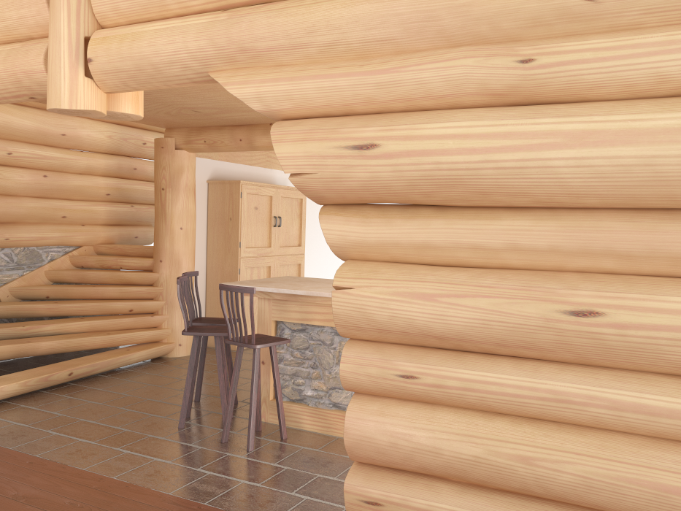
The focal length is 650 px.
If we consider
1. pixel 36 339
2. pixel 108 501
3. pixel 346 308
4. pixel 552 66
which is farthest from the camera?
pixel 36 339

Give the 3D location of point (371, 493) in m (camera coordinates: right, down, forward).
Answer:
(0.17, 1.32, 3.60)

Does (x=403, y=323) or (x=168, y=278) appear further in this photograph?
(x=168, y=278)

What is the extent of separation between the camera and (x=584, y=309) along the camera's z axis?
303cm

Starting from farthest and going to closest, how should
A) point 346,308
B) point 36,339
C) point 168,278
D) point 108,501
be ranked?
point 168,278
point 36,339
point 108,501
point 346,308

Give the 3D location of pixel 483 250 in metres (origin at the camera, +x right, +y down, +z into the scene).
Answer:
(0.74, -0.03, 3.37)

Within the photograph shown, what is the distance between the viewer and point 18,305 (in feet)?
25.4

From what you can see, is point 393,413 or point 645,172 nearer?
point 645,172

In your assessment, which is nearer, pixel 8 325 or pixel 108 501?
pixel 108 501

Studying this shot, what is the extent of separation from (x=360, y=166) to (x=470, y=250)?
75 centimetres

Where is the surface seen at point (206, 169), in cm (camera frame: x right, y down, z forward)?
(-192, -124, 933)

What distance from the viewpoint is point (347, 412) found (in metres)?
3.65

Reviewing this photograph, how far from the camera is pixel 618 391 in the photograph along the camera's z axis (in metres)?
3.00

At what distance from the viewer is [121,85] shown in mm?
4572

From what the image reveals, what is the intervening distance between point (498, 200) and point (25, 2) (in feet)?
12.7

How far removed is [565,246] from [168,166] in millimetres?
6464

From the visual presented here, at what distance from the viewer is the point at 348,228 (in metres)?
3.71

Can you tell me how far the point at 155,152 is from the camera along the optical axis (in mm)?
8650

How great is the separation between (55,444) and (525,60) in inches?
179

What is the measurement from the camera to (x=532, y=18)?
3.15 metres

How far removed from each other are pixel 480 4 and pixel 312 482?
10.8 feet

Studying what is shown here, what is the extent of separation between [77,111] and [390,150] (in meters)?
2.56

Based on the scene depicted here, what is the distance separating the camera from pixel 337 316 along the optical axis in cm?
365
